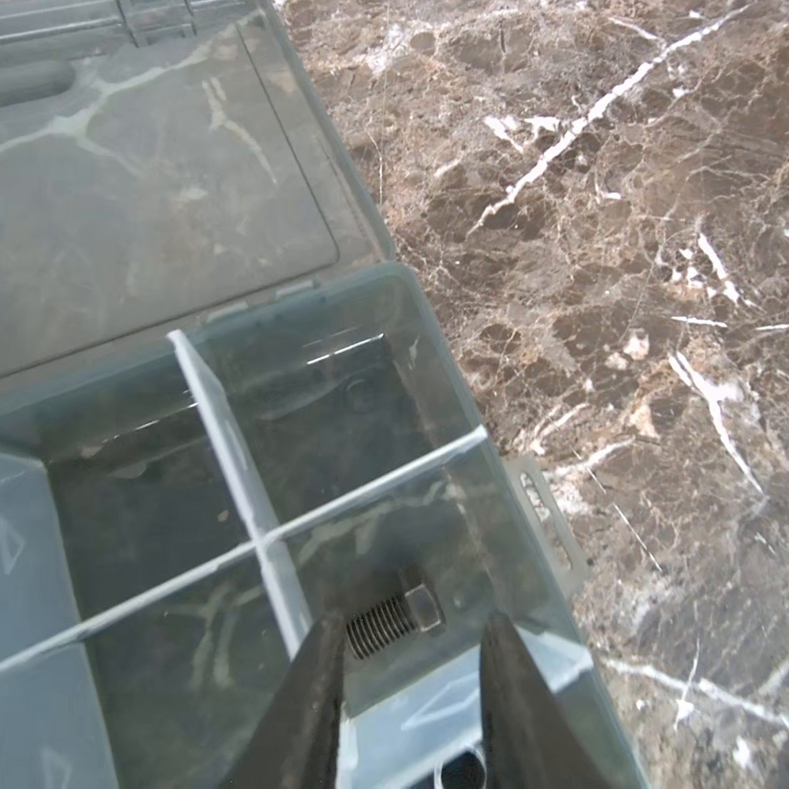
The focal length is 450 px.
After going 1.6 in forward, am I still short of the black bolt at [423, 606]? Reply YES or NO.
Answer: YES
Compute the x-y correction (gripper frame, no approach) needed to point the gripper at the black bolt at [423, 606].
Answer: 0.2 in to the right; 2.4 in down
